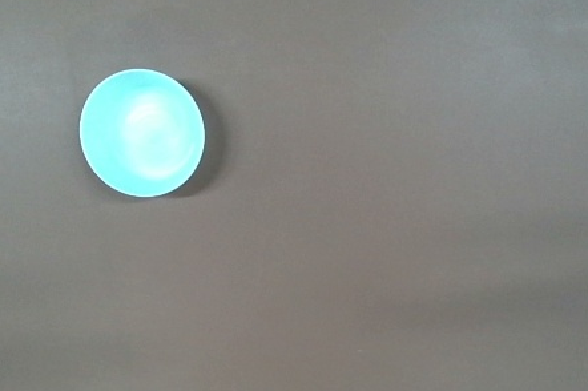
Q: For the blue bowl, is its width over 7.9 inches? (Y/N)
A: N
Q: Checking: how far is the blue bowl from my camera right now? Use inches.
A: From the viewpoint of this photo, the blue bowl is 20.9 inches away.
